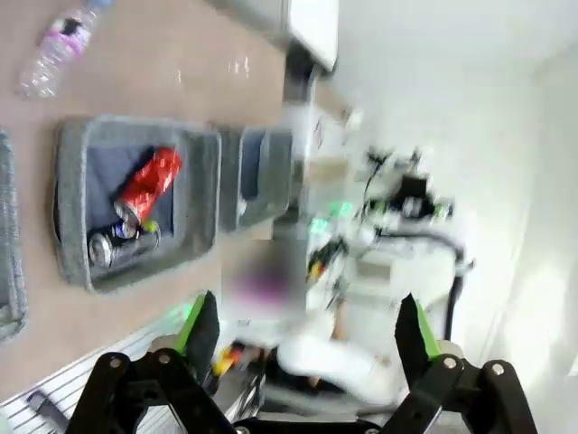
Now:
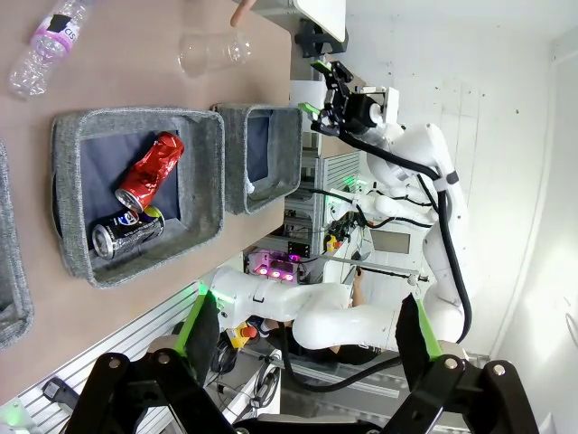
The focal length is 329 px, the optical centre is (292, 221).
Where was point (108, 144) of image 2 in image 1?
[109, 155]
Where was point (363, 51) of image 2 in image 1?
[349, 80]
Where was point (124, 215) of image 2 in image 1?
[121, 227]
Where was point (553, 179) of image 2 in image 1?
[535, 204]
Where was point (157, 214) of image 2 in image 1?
[153, 228]
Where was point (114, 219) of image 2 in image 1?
[112, 229]
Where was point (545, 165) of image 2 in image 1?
[527, 191]
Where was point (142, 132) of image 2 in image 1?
[142, 146]
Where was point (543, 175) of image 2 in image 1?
[525, 201]
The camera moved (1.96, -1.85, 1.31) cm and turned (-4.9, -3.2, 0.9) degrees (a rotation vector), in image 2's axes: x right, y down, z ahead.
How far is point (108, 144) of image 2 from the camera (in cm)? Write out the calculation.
In image 1: (109, 155)
Lens distortion: too large to triangulate
Estimated depth ≈ 40.9 cm
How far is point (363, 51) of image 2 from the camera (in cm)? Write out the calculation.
In image 1: (349, 80)
Lens distortion: too large to triangulate
Estimated depth ≈ 314.2 cm
